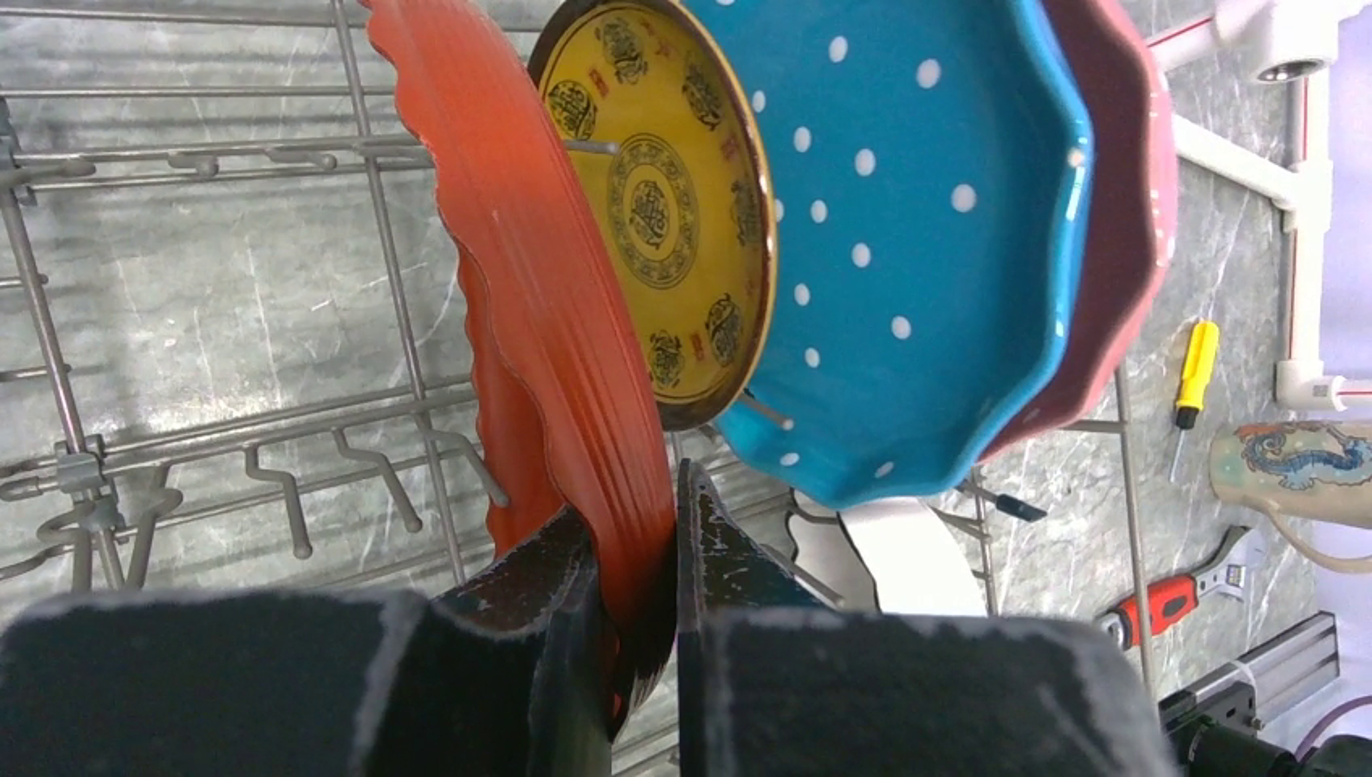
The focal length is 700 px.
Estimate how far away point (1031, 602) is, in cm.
50.8
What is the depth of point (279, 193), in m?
0.287
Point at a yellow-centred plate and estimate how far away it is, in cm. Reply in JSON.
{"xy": [641, 89], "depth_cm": 23.6}
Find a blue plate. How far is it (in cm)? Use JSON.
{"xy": [911, 96], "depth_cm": 20.1}
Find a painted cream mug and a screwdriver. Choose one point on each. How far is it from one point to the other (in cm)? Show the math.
Painted cream mug: at (1288, 468), depth ~ 56.8 cm
Screwdriver: at (1202, 348), depth ~ 59.7 cm
Offset in the image plane ~ 11.2 cm
Depth offset = 59.7 - 56.8 = 2.9 cm
Distance = sqrt(offset in the image plane**2 + depth offset**2) = sqrt(11.2**2 + 2.9**2) = 11.6 cm
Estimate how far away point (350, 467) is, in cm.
29.9
